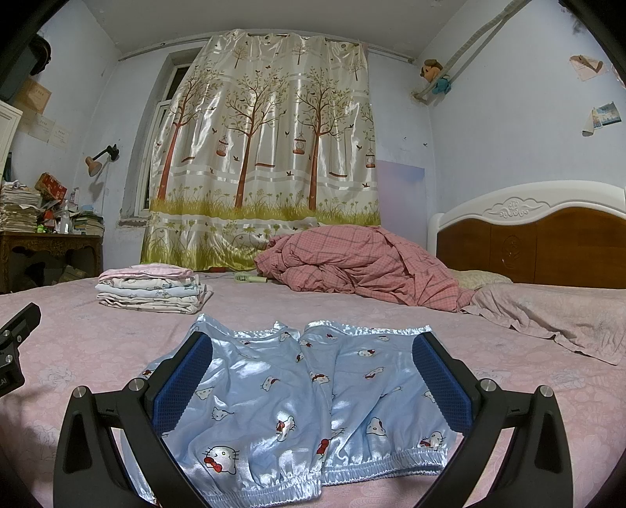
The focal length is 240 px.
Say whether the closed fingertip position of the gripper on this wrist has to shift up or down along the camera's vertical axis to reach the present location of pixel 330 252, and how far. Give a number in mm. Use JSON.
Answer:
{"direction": "up", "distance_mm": 87}

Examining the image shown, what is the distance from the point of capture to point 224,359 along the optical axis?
1.067ft

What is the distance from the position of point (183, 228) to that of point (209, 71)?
3.730 ft

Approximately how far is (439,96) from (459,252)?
1.254 metres

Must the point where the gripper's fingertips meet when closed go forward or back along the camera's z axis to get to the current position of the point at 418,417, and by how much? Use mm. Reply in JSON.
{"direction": "forward", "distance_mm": 63}

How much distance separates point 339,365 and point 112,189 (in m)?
1.887

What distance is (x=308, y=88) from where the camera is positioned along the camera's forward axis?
1291mm

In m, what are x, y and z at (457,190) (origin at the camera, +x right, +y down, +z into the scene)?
(0.950, -0.481, 1.330)

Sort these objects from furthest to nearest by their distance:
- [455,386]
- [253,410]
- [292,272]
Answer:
[292,272] > [253,410] > [455,386]

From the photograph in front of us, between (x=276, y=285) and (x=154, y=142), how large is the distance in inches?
52.59

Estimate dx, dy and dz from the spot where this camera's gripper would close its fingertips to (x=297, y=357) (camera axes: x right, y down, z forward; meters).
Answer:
(-0.025, 0.113, 0.233)

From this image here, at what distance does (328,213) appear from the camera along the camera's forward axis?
56.26 inches

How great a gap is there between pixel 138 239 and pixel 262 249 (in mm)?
884

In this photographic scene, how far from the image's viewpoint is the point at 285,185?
1324mm

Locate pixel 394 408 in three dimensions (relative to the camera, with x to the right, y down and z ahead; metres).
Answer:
(0.087, 0.155, 0.211)

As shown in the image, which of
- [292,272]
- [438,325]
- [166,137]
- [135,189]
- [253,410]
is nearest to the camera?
[253,410]

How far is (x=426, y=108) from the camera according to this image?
1.534 meters

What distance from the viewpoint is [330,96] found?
1443 mm

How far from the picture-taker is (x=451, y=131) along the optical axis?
1314 millimetres

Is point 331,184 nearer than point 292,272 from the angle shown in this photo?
No

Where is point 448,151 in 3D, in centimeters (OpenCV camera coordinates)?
(96.2, -79.9, 137.6)

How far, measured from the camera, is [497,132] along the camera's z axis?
889 millimetres

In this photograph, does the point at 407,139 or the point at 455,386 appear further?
the point at 407,139

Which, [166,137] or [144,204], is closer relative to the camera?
[166,137]

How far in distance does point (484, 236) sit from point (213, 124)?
1709 mm

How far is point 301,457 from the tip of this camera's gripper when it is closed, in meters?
0.107

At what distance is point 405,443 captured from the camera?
0.506 feet
